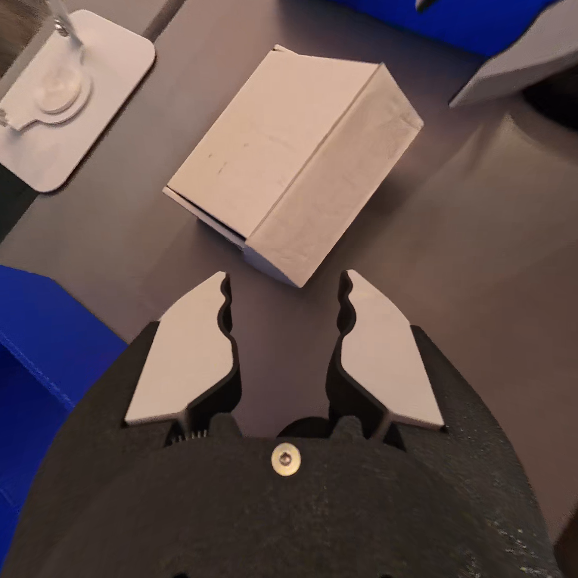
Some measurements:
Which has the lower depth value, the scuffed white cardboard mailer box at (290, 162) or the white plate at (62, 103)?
scuffed white cardboard mailer box
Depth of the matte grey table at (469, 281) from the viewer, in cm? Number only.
20.5
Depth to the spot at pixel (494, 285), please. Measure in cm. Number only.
20.2
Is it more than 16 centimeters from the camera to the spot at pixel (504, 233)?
Yes
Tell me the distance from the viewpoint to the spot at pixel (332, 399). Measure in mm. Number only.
77
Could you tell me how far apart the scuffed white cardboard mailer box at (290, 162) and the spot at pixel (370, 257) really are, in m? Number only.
0.109
